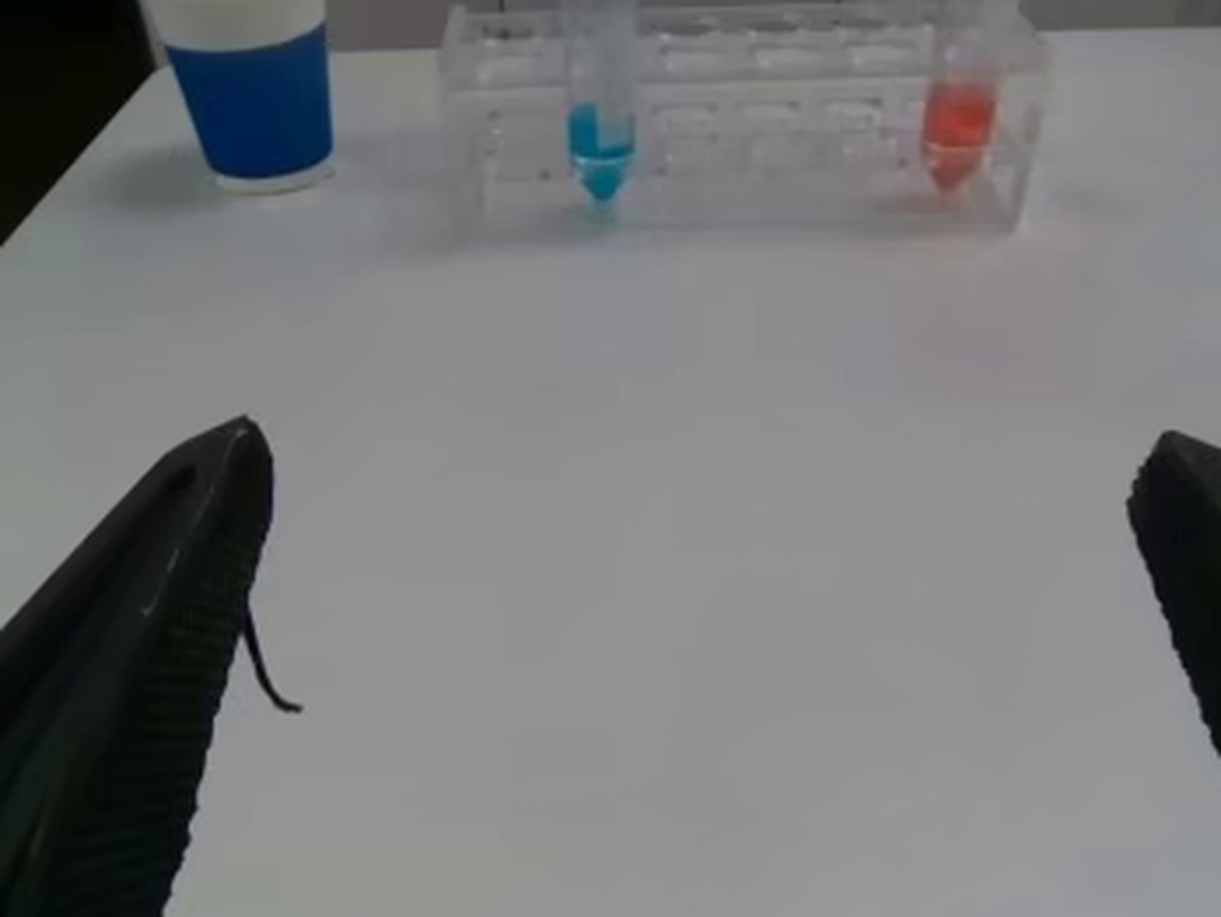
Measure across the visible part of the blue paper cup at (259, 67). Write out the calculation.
Physical size ≈ 6.3 cm
Edges: (177, 72), (328, 64)
Size in the image = √((328 − 177)² + (72 − 64)²) = 151 px
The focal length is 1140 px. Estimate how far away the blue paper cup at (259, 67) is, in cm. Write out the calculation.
Distance from the camera = focal length × physical size / size in the image = 1140 × 6.3 / 151 = 47.6 cm
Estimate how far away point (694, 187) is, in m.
0.477
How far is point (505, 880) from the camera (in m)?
0.251
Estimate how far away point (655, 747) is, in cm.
27.7
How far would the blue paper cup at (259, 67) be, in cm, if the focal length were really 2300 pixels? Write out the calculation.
Distance from the camera = focal length × physical size / size in the image = 2300 × 6.3 / 151 = 96.0 cm
